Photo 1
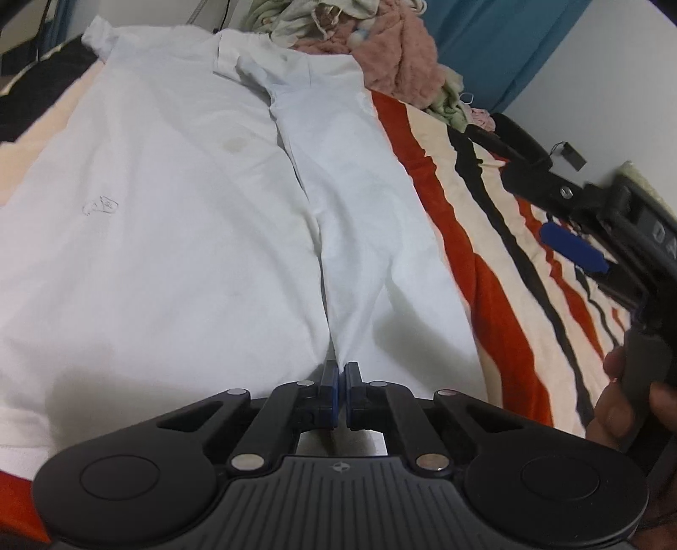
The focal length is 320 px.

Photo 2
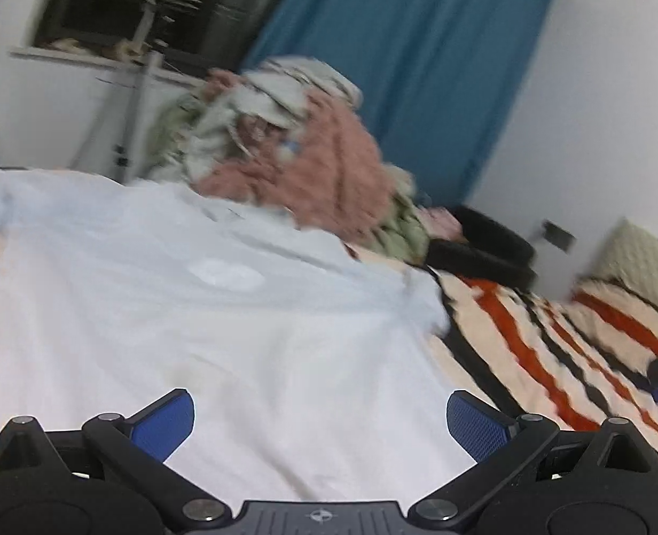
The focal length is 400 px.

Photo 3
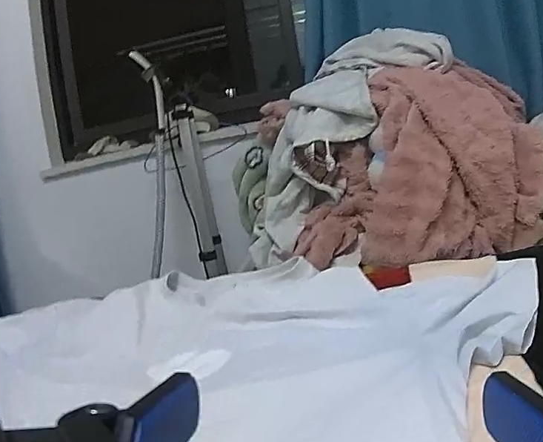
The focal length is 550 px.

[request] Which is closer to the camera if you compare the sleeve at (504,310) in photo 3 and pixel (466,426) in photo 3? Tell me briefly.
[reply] Closer: pixel (466,426) in photo 3
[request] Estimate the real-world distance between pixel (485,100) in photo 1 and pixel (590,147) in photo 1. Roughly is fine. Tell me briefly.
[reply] Around 82 cm, point to point.
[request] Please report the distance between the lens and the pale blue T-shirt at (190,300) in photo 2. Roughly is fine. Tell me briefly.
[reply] I'd estimate 42 cm.
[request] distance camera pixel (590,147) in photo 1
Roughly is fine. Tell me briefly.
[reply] Maybe 124 cm.
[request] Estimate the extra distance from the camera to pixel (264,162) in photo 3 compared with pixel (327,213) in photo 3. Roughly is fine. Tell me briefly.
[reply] 21 cm farther.
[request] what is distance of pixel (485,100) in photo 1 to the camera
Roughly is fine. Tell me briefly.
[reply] Approximately 173 cm.
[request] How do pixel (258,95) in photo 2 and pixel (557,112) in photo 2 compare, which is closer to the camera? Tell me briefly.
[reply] It's pixel (258,95) in photo 2.
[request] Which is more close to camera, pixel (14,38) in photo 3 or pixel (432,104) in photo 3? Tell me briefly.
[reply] Pixel (432,104) in photo 3, it seems.
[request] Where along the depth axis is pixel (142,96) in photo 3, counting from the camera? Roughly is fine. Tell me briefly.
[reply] Roughly 201 cm.
